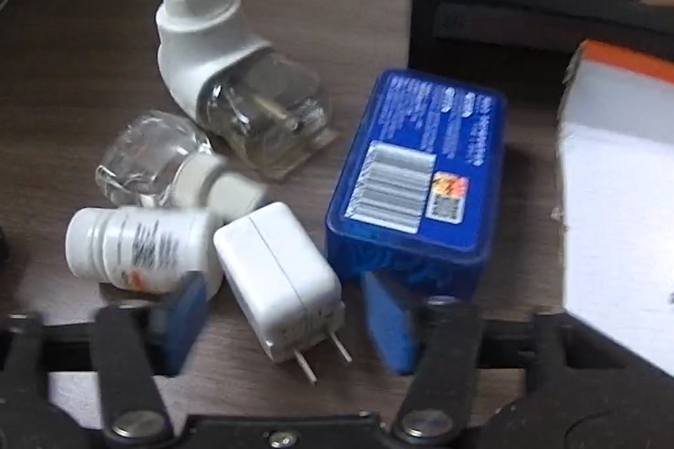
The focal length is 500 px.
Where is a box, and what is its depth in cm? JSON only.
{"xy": [417, 193], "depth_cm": 17.0}
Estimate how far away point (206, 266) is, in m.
0.166
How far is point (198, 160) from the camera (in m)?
0.196
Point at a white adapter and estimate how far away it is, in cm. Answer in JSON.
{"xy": [285, 285], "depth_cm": 14.3}
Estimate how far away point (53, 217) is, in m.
0.221
